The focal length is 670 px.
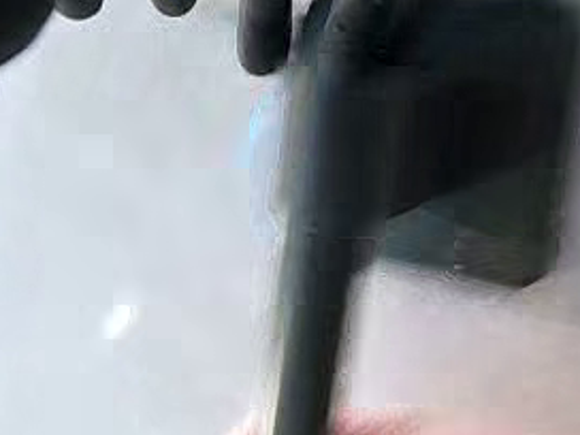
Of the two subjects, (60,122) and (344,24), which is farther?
(60,122)

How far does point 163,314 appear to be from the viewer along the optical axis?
322mm

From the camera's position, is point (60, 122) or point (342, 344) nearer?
point (342, 344)

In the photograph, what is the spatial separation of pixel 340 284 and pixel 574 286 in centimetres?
6.1

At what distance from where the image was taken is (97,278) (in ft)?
1.126

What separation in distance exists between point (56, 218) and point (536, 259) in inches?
10.47

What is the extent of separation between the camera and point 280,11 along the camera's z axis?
0.190 m

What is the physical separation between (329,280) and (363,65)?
39mm

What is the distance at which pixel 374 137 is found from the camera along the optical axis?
0.120m

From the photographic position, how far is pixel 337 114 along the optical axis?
0.392 ft

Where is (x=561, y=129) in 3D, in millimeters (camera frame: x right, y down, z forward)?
(57, -19, 148)

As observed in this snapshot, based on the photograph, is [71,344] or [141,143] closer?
[141,143]

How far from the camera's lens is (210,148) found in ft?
0.960

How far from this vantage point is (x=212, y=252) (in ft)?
0.986

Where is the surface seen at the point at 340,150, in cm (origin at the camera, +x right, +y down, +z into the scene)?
(0.9, -1.2, 12.0)

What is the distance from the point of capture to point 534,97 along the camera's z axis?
0.150 metres

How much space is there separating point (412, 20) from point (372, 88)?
0.181ft
